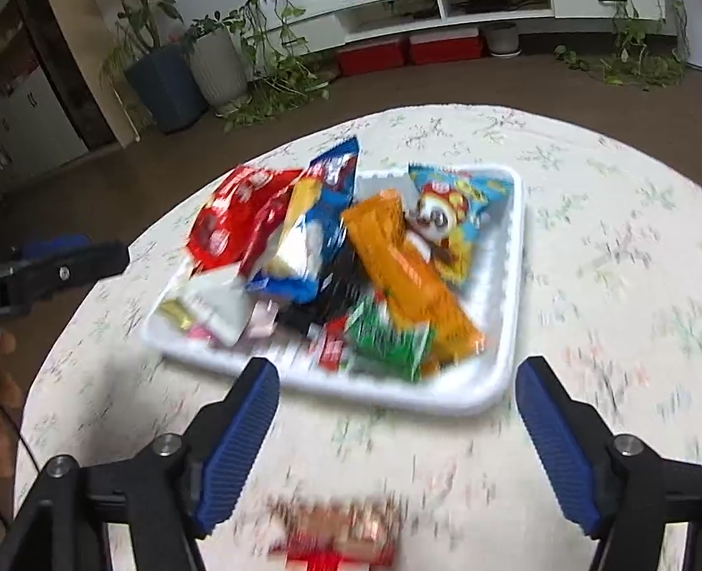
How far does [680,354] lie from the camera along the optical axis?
0.167 m

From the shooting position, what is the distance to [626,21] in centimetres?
120.6

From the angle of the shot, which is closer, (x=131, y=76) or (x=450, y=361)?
(x=450, y=361)

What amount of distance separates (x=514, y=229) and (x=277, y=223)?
0.515 ft

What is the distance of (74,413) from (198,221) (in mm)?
201

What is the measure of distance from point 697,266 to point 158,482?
289 millimetres

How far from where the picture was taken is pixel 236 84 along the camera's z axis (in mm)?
1947

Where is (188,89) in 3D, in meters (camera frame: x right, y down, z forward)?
(-0.952, -1.078, 2.011)

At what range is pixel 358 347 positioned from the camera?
21.1cm

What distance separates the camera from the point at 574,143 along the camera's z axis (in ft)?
1.015

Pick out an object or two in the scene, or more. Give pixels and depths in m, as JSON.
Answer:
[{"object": "red-white wrapped snack", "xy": [338, 561], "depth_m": 0.155}, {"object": "green-and-red packet", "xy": [387, 340], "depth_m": 0.207}, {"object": "tablecloth", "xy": [662, 327], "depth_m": 0.181}]

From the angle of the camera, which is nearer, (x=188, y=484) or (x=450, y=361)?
(x=188, y=484)

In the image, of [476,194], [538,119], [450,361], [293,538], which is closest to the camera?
[293,538]

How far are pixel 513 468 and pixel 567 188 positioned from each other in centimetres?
21.4

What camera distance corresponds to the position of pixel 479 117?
0.377m

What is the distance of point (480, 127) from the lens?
0.365 m

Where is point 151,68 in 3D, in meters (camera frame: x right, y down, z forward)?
(-1.112, -1.129, 1.810)

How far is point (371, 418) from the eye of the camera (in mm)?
212
